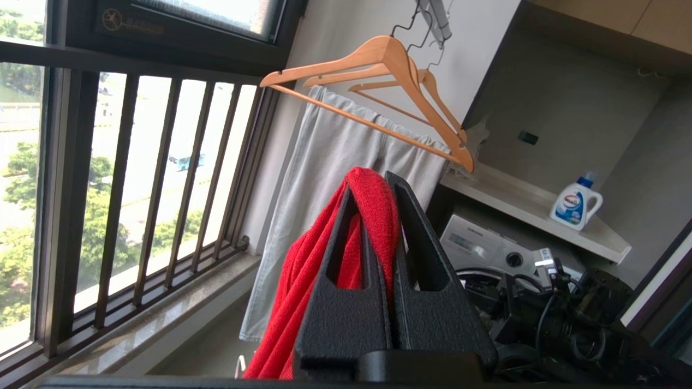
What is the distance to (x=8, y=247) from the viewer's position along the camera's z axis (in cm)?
73.9

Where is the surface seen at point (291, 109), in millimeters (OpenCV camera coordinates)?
(-203, -325, 1386)

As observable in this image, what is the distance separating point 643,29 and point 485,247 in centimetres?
88.6

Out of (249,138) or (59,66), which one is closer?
(59,66)

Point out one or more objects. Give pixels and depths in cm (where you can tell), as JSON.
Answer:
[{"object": "detergent bottle", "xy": [576, 202], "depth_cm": 141.6}, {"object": "red cloth", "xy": [372, 205]}, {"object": "shelf", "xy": [530, 207], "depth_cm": 152.7}, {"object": "washing machine", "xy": [487, 245], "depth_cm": 142.5}]

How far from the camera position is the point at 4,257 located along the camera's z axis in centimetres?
74.1

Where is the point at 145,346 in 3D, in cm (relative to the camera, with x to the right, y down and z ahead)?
(-60.1, 46.0, 107.1)

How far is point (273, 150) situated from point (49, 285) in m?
0.844

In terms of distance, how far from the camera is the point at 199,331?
1.339 metres

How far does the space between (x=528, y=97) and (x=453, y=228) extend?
0.743 metres

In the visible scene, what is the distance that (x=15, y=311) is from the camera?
81.4cm

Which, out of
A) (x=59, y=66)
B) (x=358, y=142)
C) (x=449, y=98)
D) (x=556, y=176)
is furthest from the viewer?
(x=556, y=176)

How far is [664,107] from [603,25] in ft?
1.804

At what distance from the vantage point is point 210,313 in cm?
134.4

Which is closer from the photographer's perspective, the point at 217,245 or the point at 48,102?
the point at 48,102

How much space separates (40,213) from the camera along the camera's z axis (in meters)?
0.740

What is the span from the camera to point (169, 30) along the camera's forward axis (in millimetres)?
786

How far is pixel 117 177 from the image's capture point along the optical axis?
88.8 centimetres
